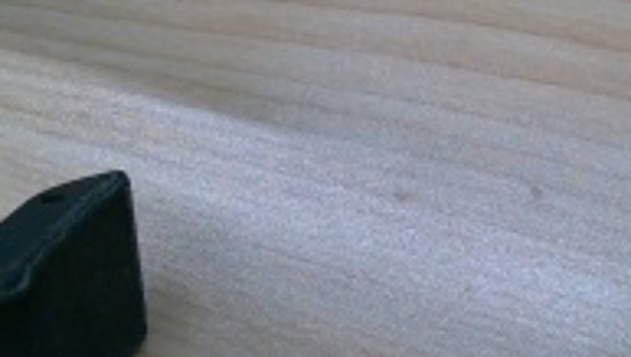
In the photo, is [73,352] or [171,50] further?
[171,50]

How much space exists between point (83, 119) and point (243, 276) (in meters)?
0.039

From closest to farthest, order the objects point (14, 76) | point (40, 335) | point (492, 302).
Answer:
point (40, 335), point (492, 302), point (14, 76)

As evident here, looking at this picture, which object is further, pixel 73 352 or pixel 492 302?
pixel 492 302

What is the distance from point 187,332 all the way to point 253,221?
0.062ft

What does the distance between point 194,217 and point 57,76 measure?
0.037 meters

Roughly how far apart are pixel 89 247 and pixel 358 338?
0.040 metres

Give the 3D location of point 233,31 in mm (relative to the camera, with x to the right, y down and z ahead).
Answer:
(-14, -25, 126)

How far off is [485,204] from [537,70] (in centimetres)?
2.7

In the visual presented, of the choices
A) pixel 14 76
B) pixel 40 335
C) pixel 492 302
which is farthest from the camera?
pixel 14 76

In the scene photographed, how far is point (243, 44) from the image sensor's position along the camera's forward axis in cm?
12.4

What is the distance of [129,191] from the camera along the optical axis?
8.7cm

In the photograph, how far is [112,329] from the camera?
8.3 cm

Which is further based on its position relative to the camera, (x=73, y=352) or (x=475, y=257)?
(x=475, y=257)

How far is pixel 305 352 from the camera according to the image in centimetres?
9.9

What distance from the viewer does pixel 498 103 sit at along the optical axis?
0.379 feet

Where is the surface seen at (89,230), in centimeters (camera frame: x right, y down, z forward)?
(-2.4, 0.6, 7.9)

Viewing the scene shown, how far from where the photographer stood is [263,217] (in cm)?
10.9

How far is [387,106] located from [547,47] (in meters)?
0.030

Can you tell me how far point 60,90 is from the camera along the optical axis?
0.122m

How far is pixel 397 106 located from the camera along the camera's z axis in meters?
0.117

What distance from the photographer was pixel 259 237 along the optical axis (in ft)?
0.353

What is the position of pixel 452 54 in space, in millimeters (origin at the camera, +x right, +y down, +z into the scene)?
(24, -21, 121)
